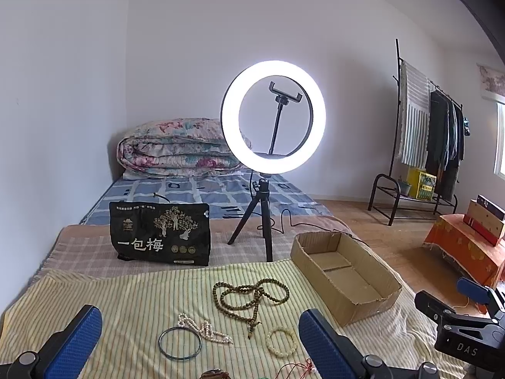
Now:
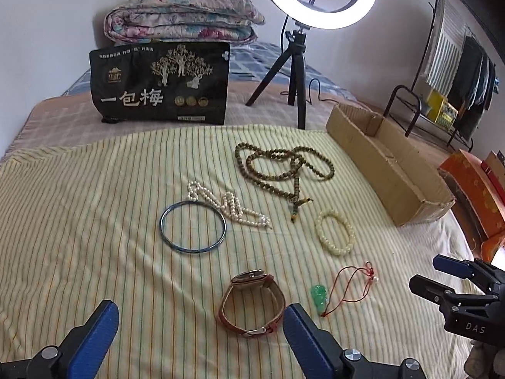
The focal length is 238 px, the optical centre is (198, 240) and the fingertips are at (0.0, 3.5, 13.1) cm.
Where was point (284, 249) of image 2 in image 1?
[240, 356]
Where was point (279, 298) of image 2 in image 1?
out of view
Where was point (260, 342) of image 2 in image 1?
out of view
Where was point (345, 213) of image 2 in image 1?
[293, 326]
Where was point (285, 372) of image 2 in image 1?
out of view
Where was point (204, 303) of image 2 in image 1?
out of view
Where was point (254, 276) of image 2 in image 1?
[215, 372]
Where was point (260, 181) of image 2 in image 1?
[228, 311]
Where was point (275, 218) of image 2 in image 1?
[236, 336]
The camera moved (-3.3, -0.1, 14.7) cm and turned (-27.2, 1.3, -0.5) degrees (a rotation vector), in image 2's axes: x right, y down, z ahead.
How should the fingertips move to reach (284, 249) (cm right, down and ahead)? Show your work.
Match in image 1: (240, 356)
Lens distortion: large, but it has little effect on this depth
Corrected for the turn = (240, 356) rotated by (27.2, -1.3, 0.5) degrees = (230, 235)
Shift in x = 230 - 284 = -54 px
Pixels from centre = 230 - 198 = 32 px
Depth = (focal length × move right - pixels from centre × move ahead) / shift = (238 × (-3.3) - 32 × 14.7) / (-54) = (-785.4 - 470.4) / (-54) = -1255.8 / (-54) = 23.3 cm
Right of the camera ≈ 8.9 cm
Down from the camera ≈ 0.9 cm
From the fingertips = (right, down, depth) - fingertips = (8.9, 0.9, 23.3) - (0.0, 3.5, 13.1) = (8.9, -2.6, 10.2) cm
If I closed now, would that point be between the fingertips? no
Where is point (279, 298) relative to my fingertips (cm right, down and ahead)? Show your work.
Match in image 1: out of view, so can't triangulate
Depth by eye ≈ 19.8 cm
Right of the camera ≈ 7.3 cm
Down from the camera ≈ 5.1 cm
From the fingertips = (right, down, depth) - fingertips = (7.3, 5.1, 19.8) - (0.0, 3.5, 13.1) = (7.3, 1.6, 6.7) cm
If I closed now, would that point be between the fingertips? no
